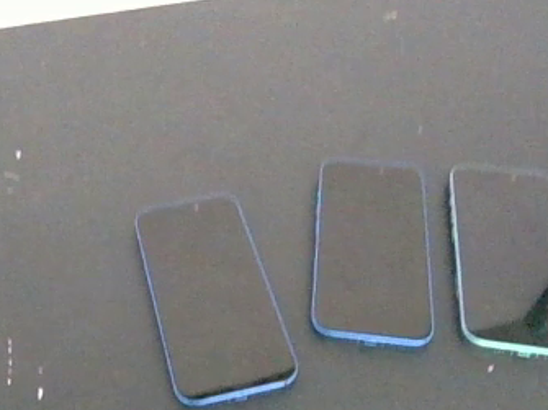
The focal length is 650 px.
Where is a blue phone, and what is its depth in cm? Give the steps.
Pixel: (224, 338)
Edge pixels: (156, 313), (269, 285)
Span in the image = sqrt((269 - 156)**2 + (313 - 285)**2) = 116 px
Actual span ~ 7.3 cm
Distance = focal length * actual span / span in the image = 650 * 7.3 / 116 = 40.9 cm
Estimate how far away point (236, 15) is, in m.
0.594
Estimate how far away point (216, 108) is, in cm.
51.1
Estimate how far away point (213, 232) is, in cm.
43.1
